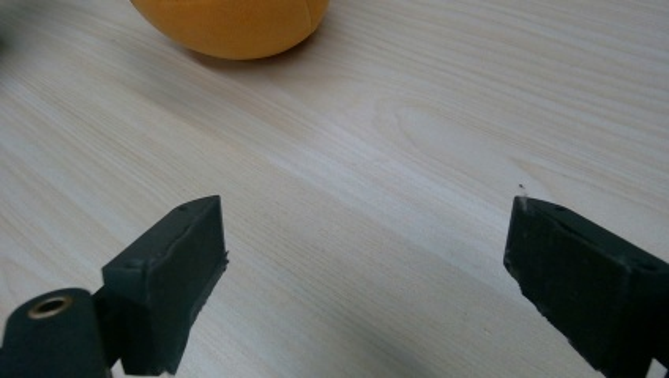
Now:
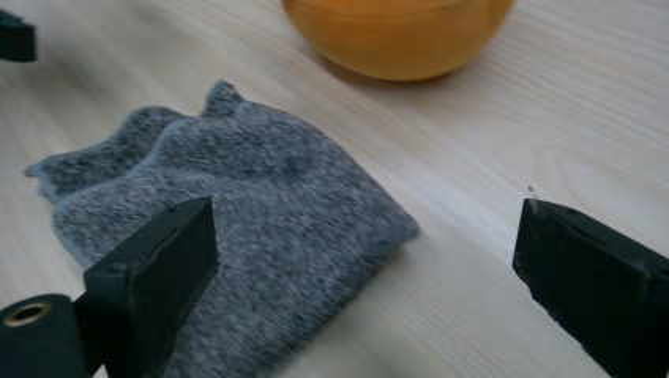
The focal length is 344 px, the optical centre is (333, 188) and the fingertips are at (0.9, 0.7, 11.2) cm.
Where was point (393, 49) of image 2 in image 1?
[224, 27]
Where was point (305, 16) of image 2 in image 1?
[144, 5]
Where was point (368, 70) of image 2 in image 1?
[216, 51]
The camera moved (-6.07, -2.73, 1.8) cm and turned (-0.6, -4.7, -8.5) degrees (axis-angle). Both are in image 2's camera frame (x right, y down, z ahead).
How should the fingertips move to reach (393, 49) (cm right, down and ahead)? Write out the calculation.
Match in image 1: (224, 27)
Lens distortion: small
Without the rotation = (224, 27) rotated by (0.6, 4.7, 8.5) degrees = (278, 14)
Shift in x = 278 - 393 = -115 px
Pixels from centre = 278 - 333 = -55 px
Depth = (focal length * move right - pixels from centre * move ahead) / shift = (344 * (-6.07) - (-55) * 1.8) / (-115) = (-2088.08 - (-99)) / (-115) = -1989.08 / (-115) = 17.3 cm
Right of the camera = (x - centre x) * depth / focal length = (393 - 333) * 17.3 / 344 = 3.0 cm
Down from the camera = (y - centre y) * depth / focal length = (49 - 188) * 17.3 / 344 = -7.0 cm
From the fingertips = (right, down, depth) - fingertips = (3.0, -7.0, 17.3) - (0.9, 0.7, 11.2) = (2.1, -7.7, 6.1) cm
Is that point where the fingertips would close? no
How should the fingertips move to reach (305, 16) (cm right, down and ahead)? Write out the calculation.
Match in image 1: (144, 5)
Lens distortion: small
Without the rotation = (144, 5) rotated by (0.6, 4.7, 8.5) degrees = (206, -16)
Shift in x = 206 - 305 = -99 px
Pixels from centre = 206 - 333 = -127 px
Depth = (focal length * move right - pixels from centre * move ahead) / shift = (344 * (-6.07) - (-127) * 1.8) / (-99) = (-2088.08 - (-228.6)) / (-99) = -1859.48 / (-99) = 18.8 cm
Right of the camera = (x - centre x) * depth / focal length = (305 - 333) * 18.8 / 344 = -1.5 cm
Down from the camera = (y - centre y) * depth / focal length = (16 - 188) * 18.8 / 344 = -9.4 cm
From the fingertips = (right, down, depth) - fingertips = (-1.5, -9.4, 18.8) - (0.9, 0.7, 11.2) = (-2.4, -10.1, 7.6) cm
Is that point where the fingertips would close? no
